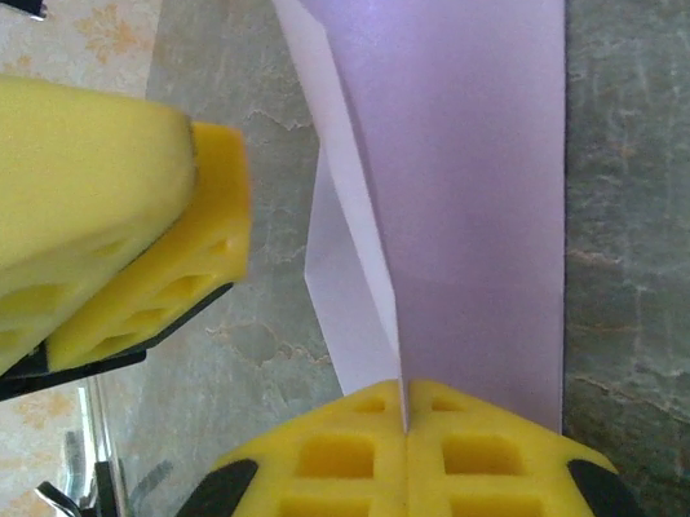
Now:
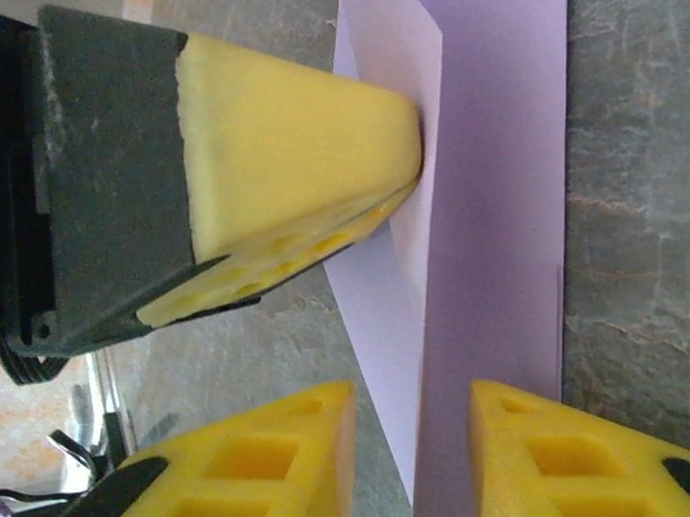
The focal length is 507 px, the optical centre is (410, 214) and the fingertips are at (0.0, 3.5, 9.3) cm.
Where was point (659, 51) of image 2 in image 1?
[629, 99]
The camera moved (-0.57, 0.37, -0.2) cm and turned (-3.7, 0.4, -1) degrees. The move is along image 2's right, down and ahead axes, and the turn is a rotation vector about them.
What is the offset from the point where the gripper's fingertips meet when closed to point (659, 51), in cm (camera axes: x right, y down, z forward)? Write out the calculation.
Match in image 1: (629, 99)
Lens distortion: small
With the camera's turn undone = (629, 99) rotated by (3.7, -0.4, 1) degrees = (631, 68)
Disparity in x = 631 - 659 = -28 px
Pixels from centre = 631 - 410 = 221 px
Depth = (focal length × move right - pixels from centre × move ahead) / disparity = (507 × (-0.57) - 221 × (-0.2)) / (-28) = (-288.99 - (-44.2)) / (-28) = -244.79 / (-28) = 8.7 cm
Right of the camera = (x - centre x) × depth / focal length = (659 - 410) × 8.7 / 507 = 4.3 cm
Down from the camera = (y - centre y) × depth / focal length = (51 - 214) × 8.7 / 507 = -2.8 cm
From the fingertips = (right, down, depth) - fingertips = (4.3, -2.8, 8.7) - (0.0, 3.5, 9.3) = (4.3, -6.3, -0.6) cm
Would the fingertips close on that exact spot? no
